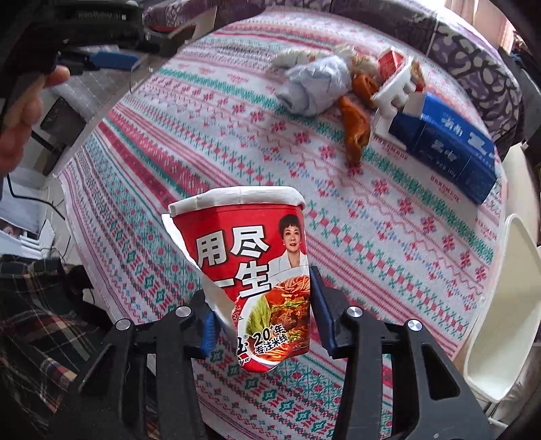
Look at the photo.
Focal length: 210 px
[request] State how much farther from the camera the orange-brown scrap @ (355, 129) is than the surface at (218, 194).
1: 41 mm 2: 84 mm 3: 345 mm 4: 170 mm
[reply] 2
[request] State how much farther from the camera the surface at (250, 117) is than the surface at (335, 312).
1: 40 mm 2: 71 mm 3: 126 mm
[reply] 3
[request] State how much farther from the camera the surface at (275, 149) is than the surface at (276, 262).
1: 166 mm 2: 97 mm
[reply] 2
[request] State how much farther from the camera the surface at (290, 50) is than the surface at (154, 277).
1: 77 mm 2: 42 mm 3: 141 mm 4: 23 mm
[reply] 2
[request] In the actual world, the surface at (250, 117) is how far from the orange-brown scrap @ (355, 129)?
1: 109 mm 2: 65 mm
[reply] 1
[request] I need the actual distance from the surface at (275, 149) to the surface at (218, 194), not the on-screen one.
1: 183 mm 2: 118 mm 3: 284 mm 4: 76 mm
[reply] 2
